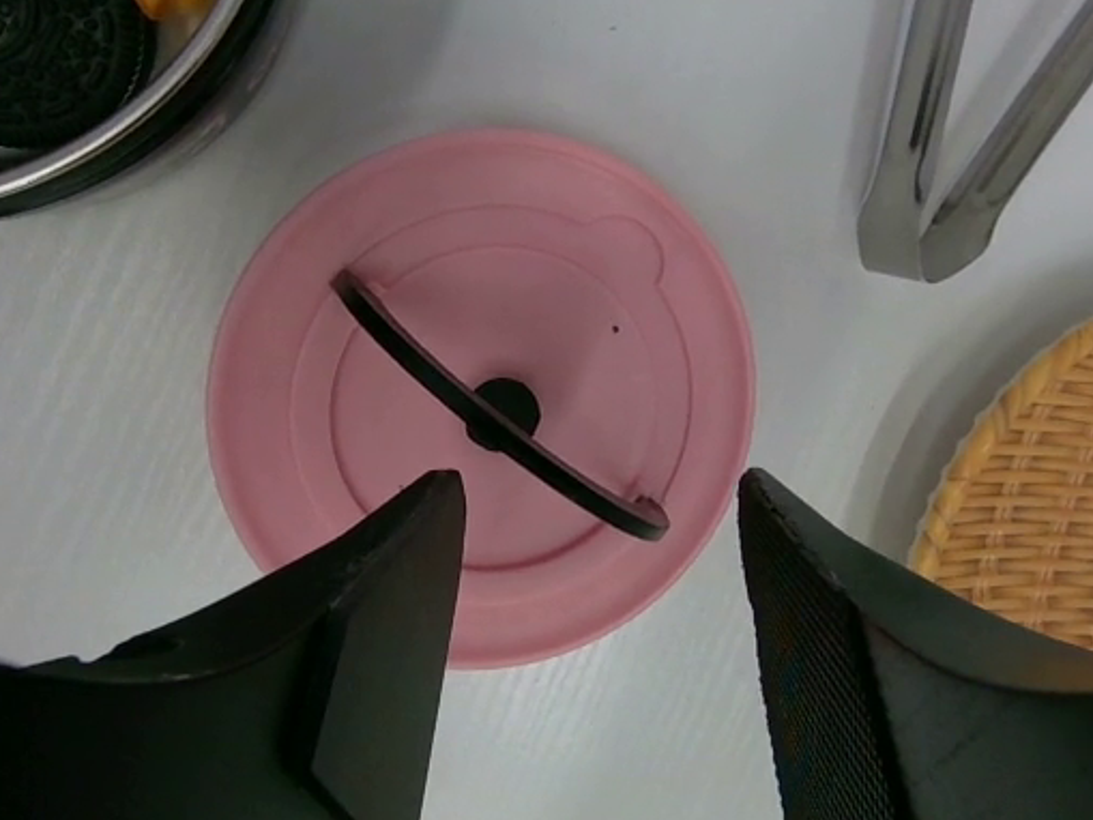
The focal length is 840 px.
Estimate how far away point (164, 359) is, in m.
0.178
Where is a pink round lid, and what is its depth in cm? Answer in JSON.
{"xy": [531, 258], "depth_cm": 17.9}
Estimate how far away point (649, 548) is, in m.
0.200
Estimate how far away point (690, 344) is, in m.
0.193
